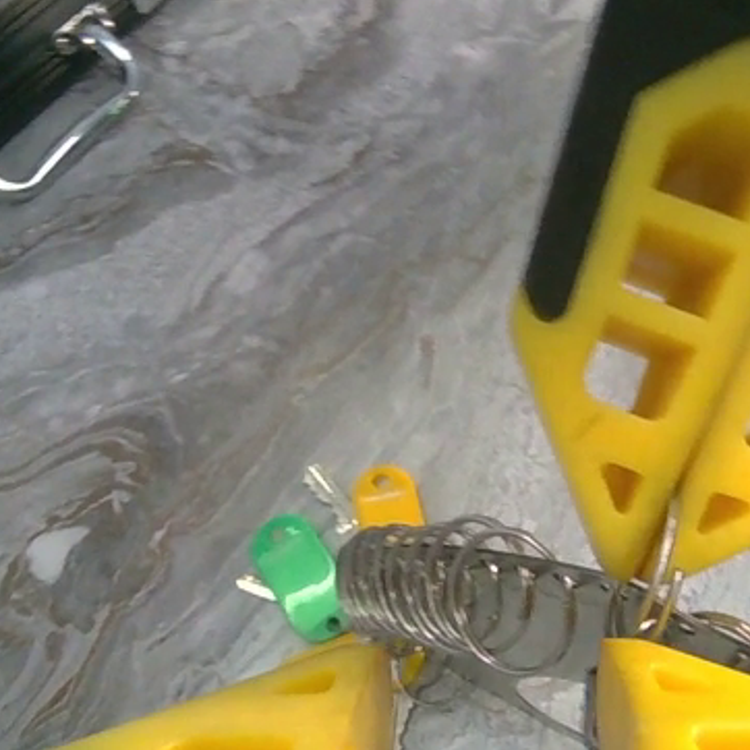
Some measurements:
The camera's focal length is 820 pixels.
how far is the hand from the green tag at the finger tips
171 mm

